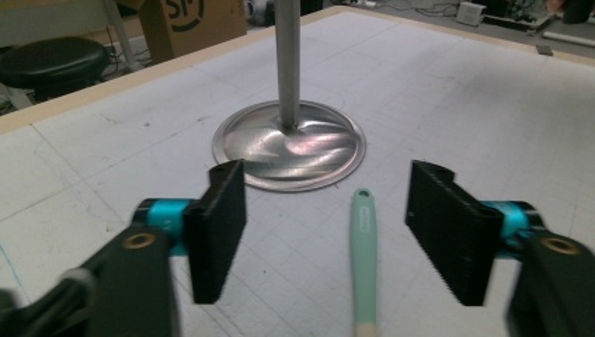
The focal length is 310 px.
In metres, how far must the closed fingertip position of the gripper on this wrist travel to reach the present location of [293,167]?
0.152

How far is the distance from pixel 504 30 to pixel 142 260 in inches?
128.80

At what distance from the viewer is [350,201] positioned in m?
0.243

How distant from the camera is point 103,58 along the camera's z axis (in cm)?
101.6

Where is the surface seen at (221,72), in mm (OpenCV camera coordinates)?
(-107, -134, 423)

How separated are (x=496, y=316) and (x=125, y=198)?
26.8 centimetres

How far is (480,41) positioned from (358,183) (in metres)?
0.474

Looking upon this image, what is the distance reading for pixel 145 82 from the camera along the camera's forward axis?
40.5 cm

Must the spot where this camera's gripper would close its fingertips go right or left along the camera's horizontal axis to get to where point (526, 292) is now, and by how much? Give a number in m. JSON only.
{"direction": "right", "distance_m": 0.038}

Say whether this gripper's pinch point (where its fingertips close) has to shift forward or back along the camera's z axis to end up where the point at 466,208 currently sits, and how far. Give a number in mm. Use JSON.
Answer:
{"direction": "back", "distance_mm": 40}

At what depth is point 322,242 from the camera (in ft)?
0.700

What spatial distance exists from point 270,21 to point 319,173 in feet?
7.973

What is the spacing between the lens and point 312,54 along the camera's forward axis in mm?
479

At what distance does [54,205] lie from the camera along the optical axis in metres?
0.234

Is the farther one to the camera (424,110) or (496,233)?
(424,110)

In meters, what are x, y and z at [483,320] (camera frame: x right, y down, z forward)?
(0.107, 0.087, 0.173)

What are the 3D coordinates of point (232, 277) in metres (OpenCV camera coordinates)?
(-0.041, 0.069, 0.192)

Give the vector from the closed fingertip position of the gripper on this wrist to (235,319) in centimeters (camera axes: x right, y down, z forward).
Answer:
(-4.5, 7.8, 5.9)

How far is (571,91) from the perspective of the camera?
1.290ft

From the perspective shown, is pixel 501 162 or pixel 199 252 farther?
pixel 501 162

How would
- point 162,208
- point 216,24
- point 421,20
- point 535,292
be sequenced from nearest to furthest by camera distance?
point 535,292
point 162,208
point 216,24
point 421,20

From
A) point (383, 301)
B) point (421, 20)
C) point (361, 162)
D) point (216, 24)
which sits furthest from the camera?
point (421, 20)

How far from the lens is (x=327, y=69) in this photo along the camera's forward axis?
433mm

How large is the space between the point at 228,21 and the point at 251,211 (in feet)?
5.784

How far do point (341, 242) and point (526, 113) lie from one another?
296 millimetres

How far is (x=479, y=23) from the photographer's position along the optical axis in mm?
2626

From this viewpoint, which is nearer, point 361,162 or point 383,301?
point 383,301
